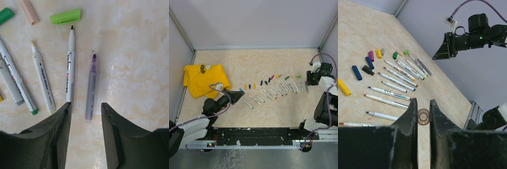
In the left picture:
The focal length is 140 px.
The straight-line distance between the gripper tips and the yellow-tip pen at (x=43, y=75) is 93 millimeters.
The arm's lateral step to align the jaws with the black-tip pen at (x=70, y=59) is 25 millimeters left.
The black-tip pen at (x=70, y=59) lies ahead of the gripper tips, along the gripper axis, by 74 millimeters.
